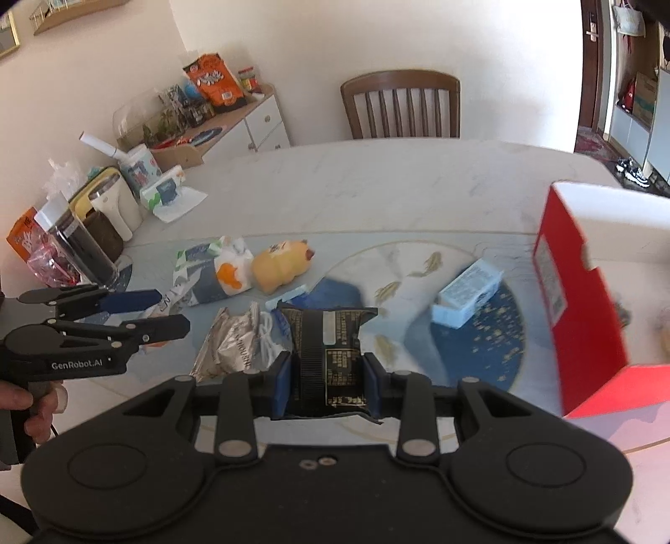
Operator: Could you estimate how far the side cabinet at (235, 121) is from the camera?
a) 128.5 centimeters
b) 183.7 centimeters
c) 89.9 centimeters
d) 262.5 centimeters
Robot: c) 89.9 centimeters
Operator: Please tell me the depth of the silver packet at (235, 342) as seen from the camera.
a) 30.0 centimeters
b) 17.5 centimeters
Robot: a) 30.0 centimeters
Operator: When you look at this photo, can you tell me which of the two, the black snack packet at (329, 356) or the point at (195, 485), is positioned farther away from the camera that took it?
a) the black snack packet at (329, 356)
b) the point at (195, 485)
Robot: a) the black snack packet at (329, 356)
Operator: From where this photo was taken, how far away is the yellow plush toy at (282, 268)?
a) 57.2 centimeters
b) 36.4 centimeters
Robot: b) 36.4 centimeters
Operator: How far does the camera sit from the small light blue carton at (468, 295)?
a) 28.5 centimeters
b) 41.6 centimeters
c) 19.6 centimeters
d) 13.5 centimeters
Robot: a) 28.5 centimeters
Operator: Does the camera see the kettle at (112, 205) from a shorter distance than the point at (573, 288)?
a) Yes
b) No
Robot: b) No
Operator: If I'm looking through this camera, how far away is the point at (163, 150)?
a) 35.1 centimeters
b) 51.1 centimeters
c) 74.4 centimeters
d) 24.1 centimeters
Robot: c) 74.4 centimeters
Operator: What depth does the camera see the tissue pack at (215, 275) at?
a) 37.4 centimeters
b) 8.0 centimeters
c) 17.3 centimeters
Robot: a) 37.4 centimeters
